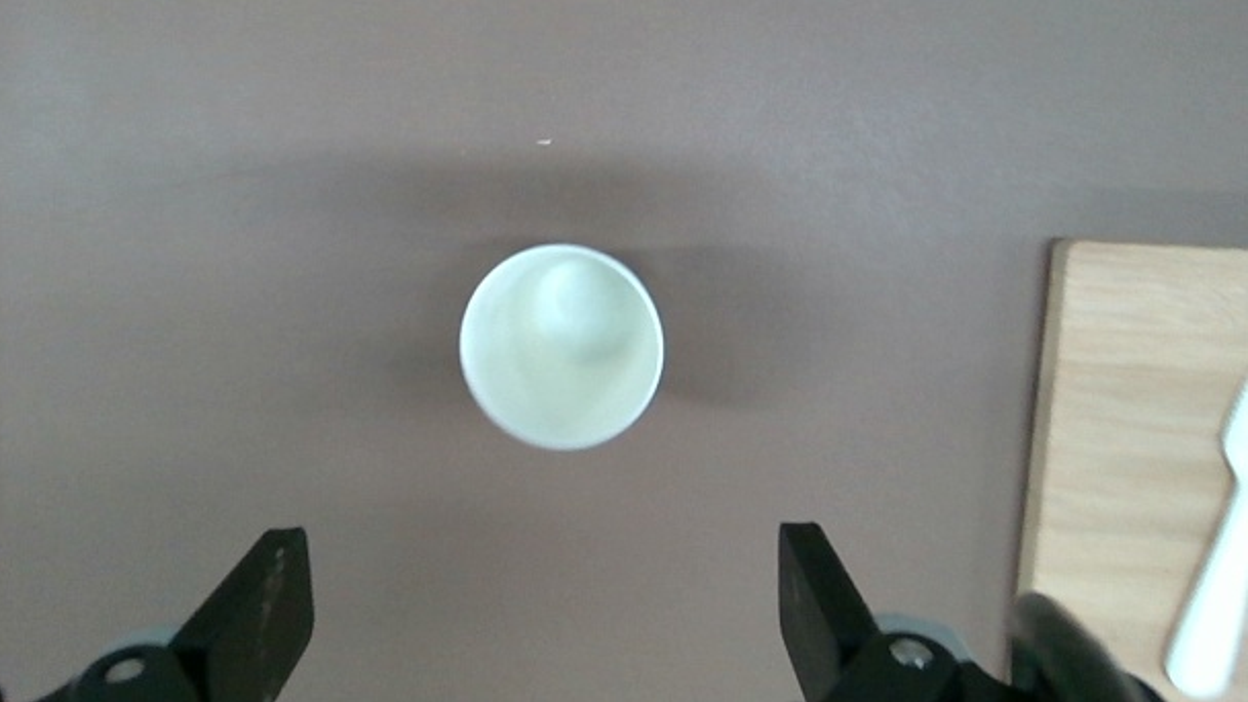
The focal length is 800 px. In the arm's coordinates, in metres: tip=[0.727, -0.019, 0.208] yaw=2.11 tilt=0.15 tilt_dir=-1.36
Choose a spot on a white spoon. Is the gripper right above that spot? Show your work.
White spoon: at (1212, 583)
Spot straight below the gripper: (621, 369)
Error right in the picture ≈ 0.248 m
Error up in the picture ≈ -0.100 m
Picture right, in the arm's axes = (cos(yaw), sin(yaw)) = (cos(2.11), sin(2.11)) = (-0.513, 0.858)
Picture up, in the arm's axes = (-sin(yaw), cos(yaw)) = (-0.858, -0.513)
Move = error right · picture right + error up · picture up = 0.248 · (-0.513, 0.858) + (-0.100) · (-0.858, -0.513) = (-0.041, 0.264) m
Target = tip + move = (0.727, -0.019) + (-0.041, 0.264) = (0.686, 0.245) m
Length of the move = √((-0.041)² + 0.264²) = 0.267 m
Lined up (within 0.02 m)? 0.267 ≥ 0.02, so no
